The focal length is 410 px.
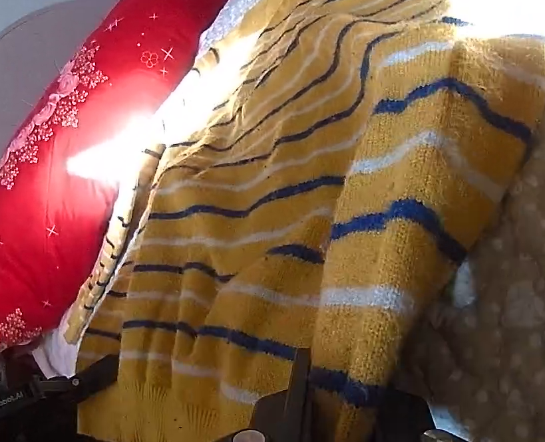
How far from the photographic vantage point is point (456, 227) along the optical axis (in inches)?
4.15

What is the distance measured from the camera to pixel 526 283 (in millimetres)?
95

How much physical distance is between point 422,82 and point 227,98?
297mm

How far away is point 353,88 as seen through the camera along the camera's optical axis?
18.9 cm

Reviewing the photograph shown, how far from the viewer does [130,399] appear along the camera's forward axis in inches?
8.63

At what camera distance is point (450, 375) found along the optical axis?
0.336ft

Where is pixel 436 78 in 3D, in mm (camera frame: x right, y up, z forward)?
(50, 46, 115)

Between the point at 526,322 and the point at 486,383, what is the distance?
0.066 feet

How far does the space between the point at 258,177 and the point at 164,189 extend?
3.51 inches

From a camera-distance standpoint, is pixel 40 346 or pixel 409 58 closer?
pixel 409 58

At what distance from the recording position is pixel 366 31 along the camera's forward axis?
0.18m

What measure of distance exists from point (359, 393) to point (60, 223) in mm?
633

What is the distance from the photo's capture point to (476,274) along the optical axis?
0.11 meters

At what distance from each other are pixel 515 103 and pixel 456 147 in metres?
0.03

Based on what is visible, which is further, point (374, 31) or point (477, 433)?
point (374, 31)

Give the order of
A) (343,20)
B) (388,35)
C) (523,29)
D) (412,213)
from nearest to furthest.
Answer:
1. (412,213)
2. (523,29)
3. (388,35)
4. (343,20)

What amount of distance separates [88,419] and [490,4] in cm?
34.4

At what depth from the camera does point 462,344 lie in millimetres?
103

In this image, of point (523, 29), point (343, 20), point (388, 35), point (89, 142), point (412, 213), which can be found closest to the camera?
point (412, 213)

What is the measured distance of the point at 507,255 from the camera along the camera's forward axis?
4.04 inches

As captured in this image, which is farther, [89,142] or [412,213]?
[89,142]

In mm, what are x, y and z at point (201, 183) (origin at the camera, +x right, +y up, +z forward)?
(-46, 24, 261)

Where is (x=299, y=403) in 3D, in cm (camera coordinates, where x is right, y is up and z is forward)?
(0.5, -4.0, 8.4)
